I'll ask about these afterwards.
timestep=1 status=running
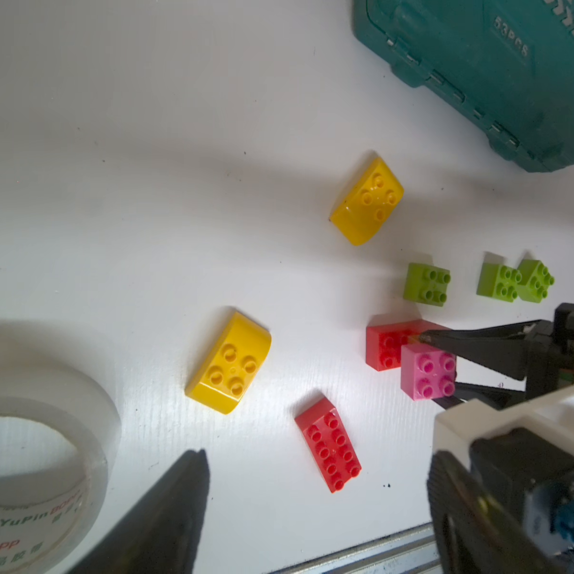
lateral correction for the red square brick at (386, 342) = right
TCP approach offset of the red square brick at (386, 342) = 15.3 cm
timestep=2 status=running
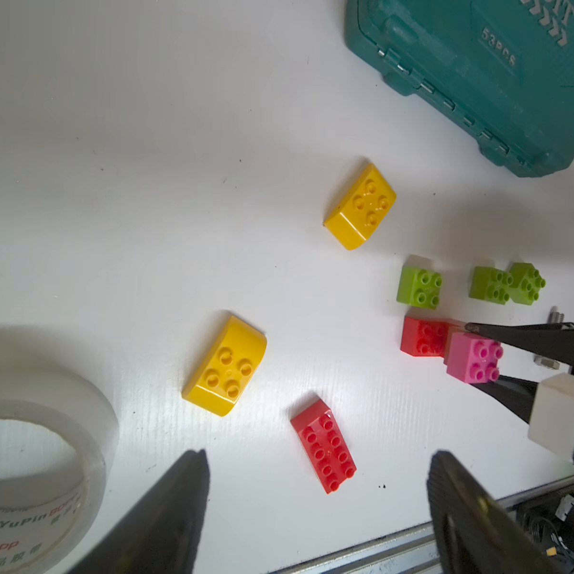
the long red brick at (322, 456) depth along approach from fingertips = 10.7 cm
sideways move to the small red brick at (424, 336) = right by 9.4 cm
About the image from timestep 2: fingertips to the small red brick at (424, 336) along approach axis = 17.5 cm
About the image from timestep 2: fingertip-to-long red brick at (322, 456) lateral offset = right by 0.2 cm
